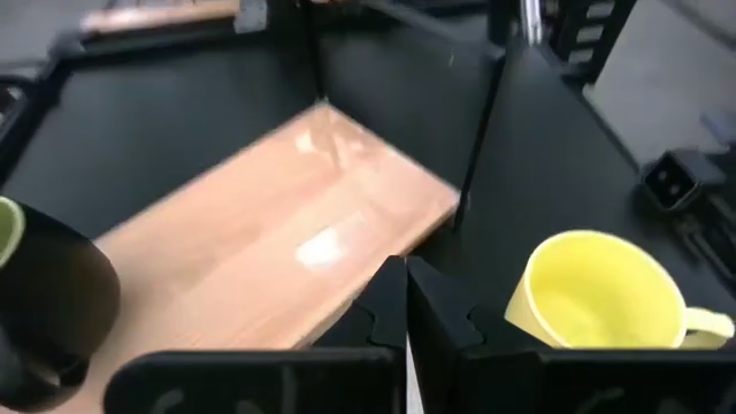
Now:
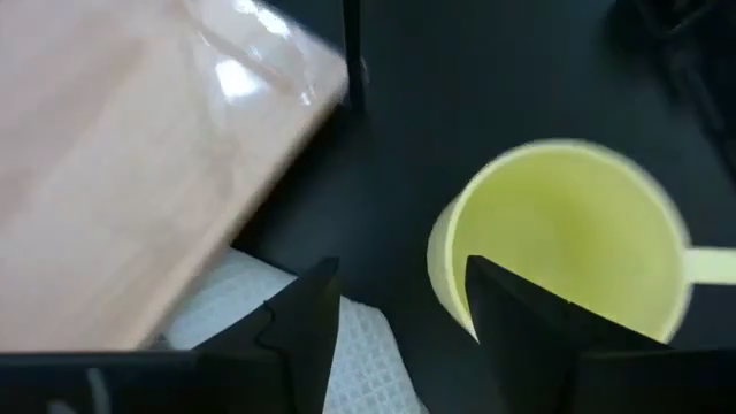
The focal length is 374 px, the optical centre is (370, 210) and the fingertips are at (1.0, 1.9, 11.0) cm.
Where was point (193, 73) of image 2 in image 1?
[356, 197]
